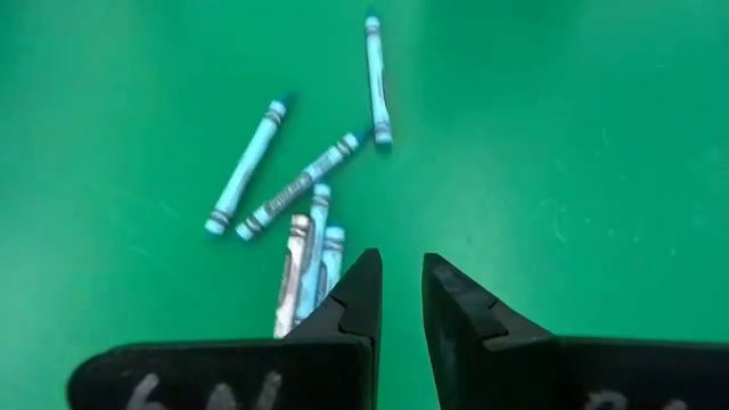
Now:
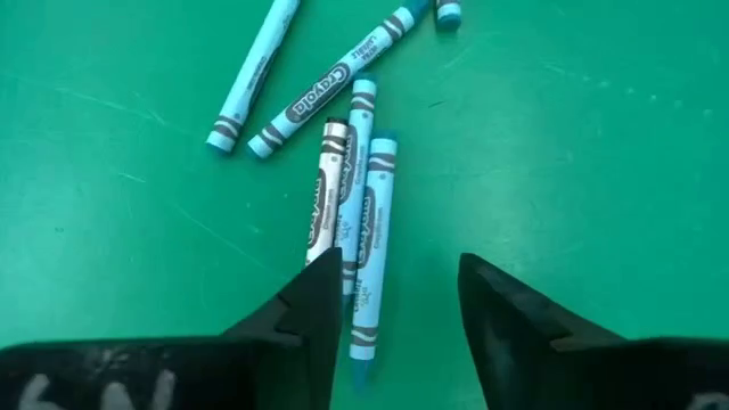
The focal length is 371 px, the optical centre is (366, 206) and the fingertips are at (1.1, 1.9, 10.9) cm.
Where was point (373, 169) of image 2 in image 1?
[326, 249]
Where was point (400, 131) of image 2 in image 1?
[348, 222]
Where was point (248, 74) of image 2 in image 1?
[237, 180]
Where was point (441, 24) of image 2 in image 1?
[378, 146]
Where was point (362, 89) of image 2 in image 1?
[320, 191]
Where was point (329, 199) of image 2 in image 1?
[294, 271]
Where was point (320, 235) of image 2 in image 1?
[286, 297]
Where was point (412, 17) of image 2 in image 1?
[357, 141]
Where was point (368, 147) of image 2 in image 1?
[323, 233]
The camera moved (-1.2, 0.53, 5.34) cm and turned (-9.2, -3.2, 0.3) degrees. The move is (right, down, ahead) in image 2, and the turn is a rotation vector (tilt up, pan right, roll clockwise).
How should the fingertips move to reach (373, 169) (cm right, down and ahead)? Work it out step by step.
Same point in image 1: (326, 249)
Lens distortion: small
Without the rotation = (326, 249) rotated by (9.2, 3.2, -0.3) degrees = (347, 189)
Shift in x = 347 - 373 = -26 px
Pixels from centre = 347 - 366 = -19 px
Depth = (focal length * move right - pixels from centre * move ahead) / shift = (371 * (-1.2) - (-19) * 5.34) / (-26) = (-445.2 - (-101.46)) / (-26) = -343.74 / (-26) = 13.2 cm
Right of the camera = (x - centre x) * depth / focal length = (373 - 366) * 13.2 / 371 = 0.2 cm
Down from the camera = (y - centre y) * depth / focal length = (169 - 206) * 13.2 / 371 = -1.3 cm
From the fingertips = (right, down, depth) - fingertips = (0.2, -1.3, 13.2) - (1.1, 1.9, 10.9) = (-0.9, -3.2, 2.3) cm
Would the fingertips close on that exact spot? no
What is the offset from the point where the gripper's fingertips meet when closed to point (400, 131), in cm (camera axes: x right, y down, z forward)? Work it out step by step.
Same point in image 1: (348, 222)
Lens distortion: small
Without the rotation = (348, 222) rotated by (9.2, 3.2, -0.3) degrees = (369, 162)
Shift in x = 369 - 400 = -31 px
Pixels from centre = 369 - 366 = 3 px
Depth = (focal length * move right - pixels from centre * move ahead) / shift = (371 * (-1.2) - 3 * 5.34) / (-31) = (-445.2 - 16.02) / (-31) = -461.22 / (-31) = 14.9 cm
Right of the camera = (x - centre x) * depth / focal length = (400 - 366) * 14.9 / 371 = 1.4 cm
Down from the camera = (y - centre y) * depth / focal length = (131 - 206) * 14.9 / 371 = -3.0 cm
From the fingertips = (right, down, depth) - fingertips = (1.4, -3.0, 14.9) - (1.1, 1.9, 10.9) = (0.3, -4.9, 4.0) cm
Would the fingertips close on that exact spot? no
